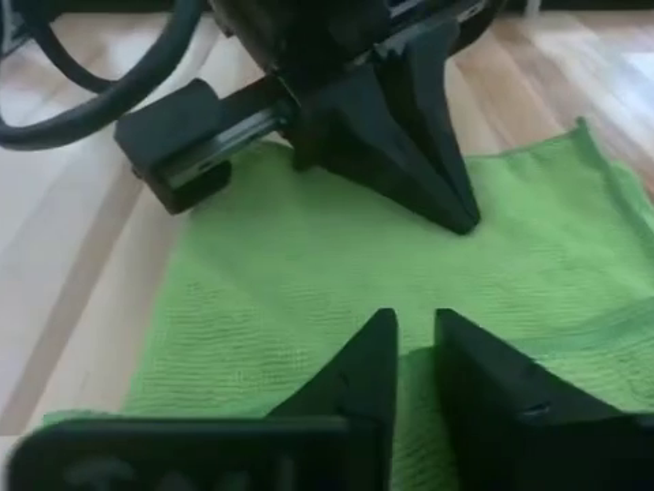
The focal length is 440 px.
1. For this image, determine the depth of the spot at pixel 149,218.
19.8 centimeters
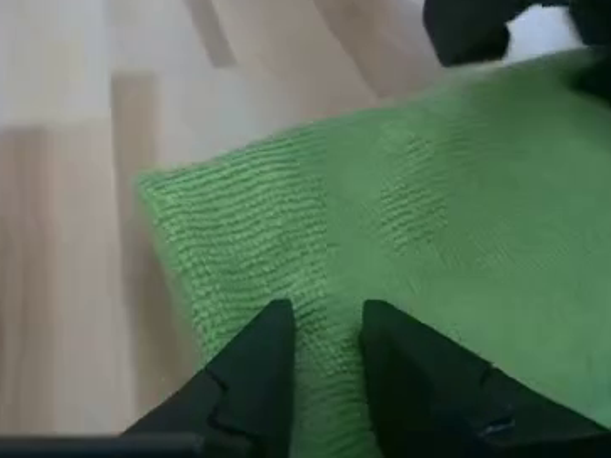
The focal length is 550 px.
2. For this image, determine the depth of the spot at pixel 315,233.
12.3 centimeters
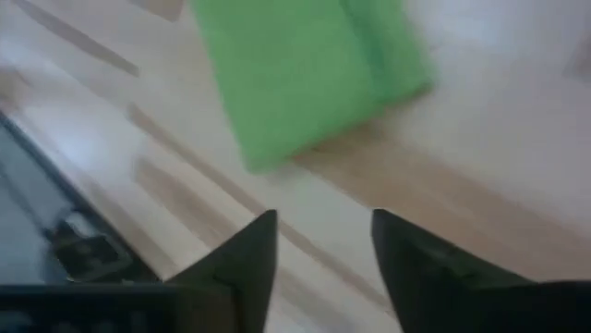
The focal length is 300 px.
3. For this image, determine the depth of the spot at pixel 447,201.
14.0 centimeters
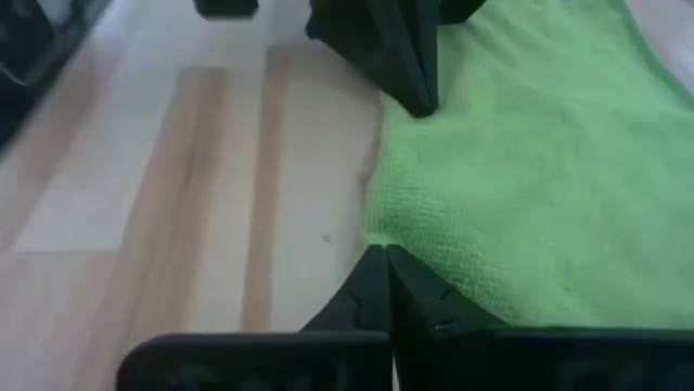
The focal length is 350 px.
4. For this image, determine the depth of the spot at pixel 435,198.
14.2 centimeters
